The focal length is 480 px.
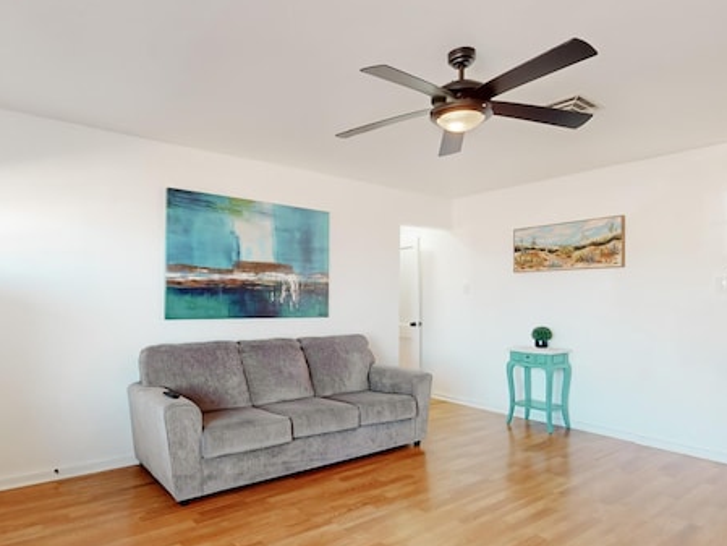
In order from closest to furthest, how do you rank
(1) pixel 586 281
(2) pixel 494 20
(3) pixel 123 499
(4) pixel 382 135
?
(2) pixel 494 20
(3) pixel 123 499
(4) pixel 382 135
(1) pixel 586 281

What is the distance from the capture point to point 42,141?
10.3ft

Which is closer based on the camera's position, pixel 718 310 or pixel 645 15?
pixel 645 15

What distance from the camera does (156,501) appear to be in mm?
2790

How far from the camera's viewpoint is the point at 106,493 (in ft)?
9.44

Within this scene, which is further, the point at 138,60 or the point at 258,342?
the point at 258,342

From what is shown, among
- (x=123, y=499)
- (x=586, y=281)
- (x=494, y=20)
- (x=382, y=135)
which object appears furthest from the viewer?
(x=586, y=281)

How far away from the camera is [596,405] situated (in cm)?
471

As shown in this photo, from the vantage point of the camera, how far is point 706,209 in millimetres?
4169

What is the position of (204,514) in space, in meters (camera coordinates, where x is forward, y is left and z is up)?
(2.65, 0.92, -1.39)

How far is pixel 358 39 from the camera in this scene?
2347mm

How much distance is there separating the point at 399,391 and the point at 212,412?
160 centimetres

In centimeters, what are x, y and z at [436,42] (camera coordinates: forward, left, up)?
(240, -33, 108)

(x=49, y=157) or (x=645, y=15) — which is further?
(x=49, y=157)

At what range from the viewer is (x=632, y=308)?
4548 mm

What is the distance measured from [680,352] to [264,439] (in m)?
3.51

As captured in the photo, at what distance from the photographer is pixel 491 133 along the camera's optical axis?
3703mm

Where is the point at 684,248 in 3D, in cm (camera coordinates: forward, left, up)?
(428, -262, 19)

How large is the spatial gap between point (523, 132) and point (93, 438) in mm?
3782

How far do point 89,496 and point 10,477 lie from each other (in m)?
0.58

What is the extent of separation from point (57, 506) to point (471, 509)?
247cm

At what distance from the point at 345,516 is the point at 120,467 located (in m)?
1.77

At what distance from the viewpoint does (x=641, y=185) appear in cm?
452
